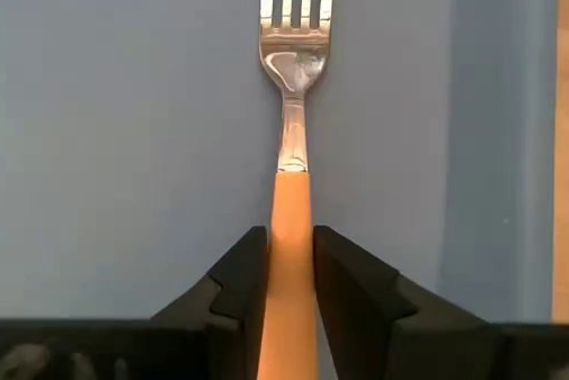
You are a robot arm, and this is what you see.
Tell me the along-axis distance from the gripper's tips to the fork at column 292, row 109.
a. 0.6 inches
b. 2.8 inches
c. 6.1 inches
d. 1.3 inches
a. 0.6 inches
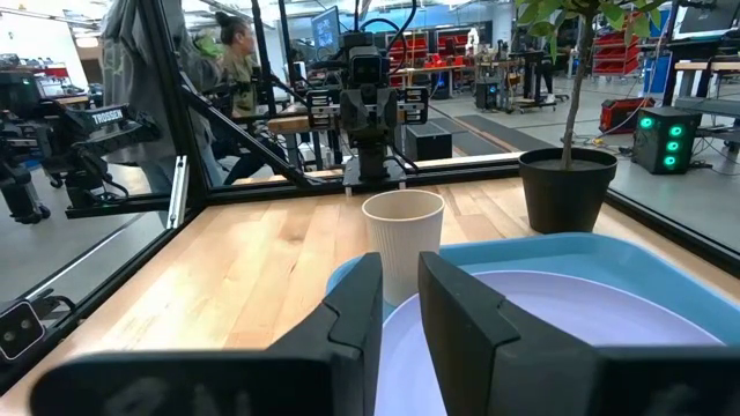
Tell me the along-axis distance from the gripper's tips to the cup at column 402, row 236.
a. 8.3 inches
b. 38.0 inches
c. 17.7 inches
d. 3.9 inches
a. 8.3 inches
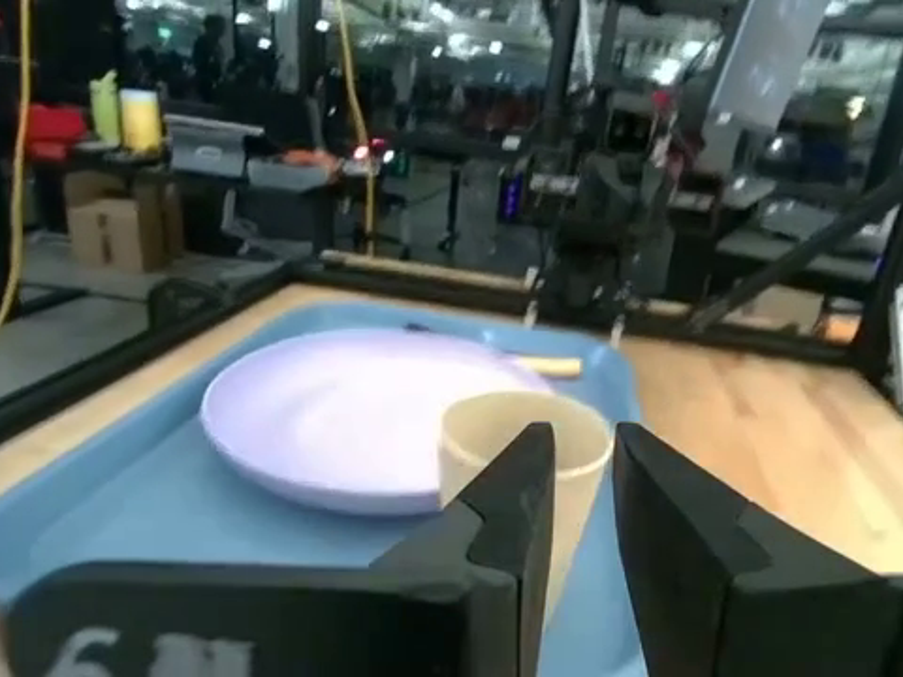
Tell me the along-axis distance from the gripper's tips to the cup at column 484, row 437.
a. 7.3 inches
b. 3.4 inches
a. 7.3 inches
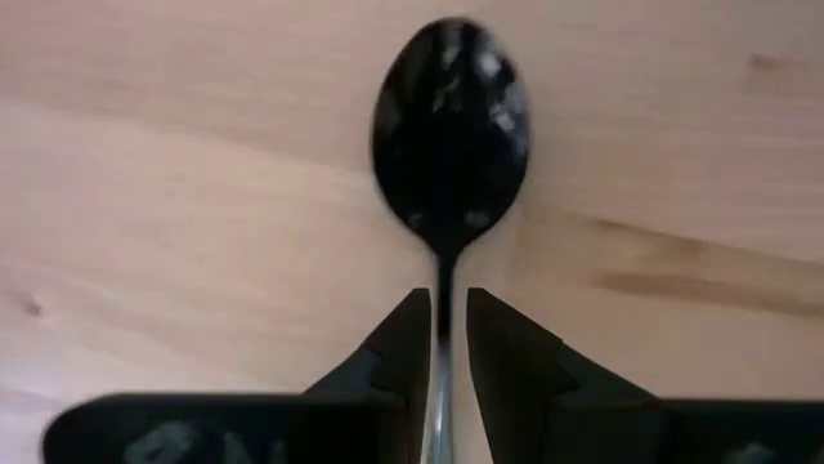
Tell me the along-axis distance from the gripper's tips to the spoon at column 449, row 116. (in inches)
0.4 inches.
